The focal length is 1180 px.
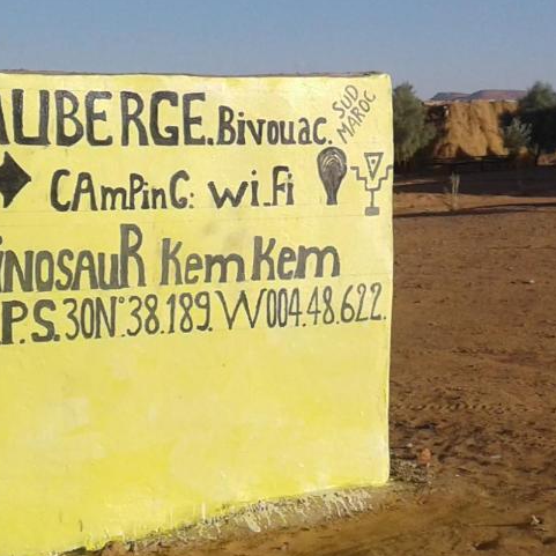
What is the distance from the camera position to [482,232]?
22.4 m

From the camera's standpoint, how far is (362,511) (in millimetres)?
6684

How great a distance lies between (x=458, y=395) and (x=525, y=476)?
2.49 m

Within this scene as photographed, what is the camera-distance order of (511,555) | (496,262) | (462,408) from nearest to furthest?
(511,555) < (462,408) < (496,262)

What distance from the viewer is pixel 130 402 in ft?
19.9

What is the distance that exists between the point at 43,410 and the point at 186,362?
0.78 meters

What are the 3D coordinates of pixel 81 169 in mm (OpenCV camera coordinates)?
(-978, -542, 5852)

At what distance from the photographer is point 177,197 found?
6.11 meters

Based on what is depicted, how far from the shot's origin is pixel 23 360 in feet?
19.0

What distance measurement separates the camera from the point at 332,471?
671cm

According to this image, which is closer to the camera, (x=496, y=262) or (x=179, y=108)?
(x=179, y=108)

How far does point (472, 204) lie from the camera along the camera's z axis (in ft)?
95.7

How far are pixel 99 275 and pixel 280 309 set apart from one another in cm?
105

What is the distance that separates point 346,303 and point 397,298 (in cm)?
865

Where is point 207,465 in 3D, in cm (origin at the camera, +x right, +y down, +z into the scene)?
(-37, 98, 631)

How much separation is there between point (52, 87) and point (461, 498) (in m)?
3.30

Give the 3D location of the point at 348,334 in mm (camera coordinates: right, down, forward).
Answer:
(399, 318, 6685)

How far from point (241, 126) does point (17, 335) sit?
5.25 feet

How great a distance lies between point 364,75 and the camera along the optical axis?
660 centimetres

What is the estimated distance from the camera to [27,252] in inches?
227

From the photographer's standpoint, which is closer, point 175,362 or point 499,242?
point 175,362

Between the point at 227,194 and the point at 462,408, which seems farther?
the point at 462,408

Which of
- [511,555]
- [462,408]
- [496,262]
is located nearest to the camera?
[511,555]
